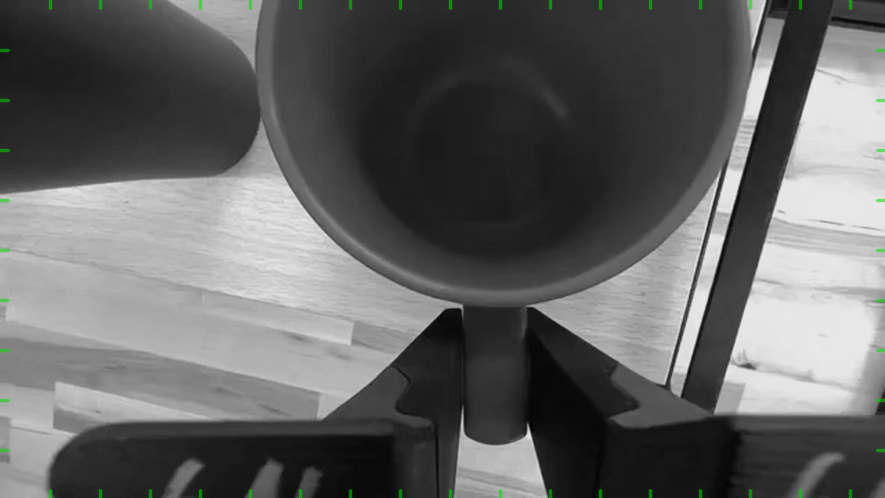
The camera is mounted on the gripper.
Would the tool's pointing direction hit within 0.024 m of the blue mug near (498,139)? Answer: no
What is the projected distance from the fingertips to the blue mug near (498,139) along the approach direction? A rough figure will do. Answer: approximately 0.04 m
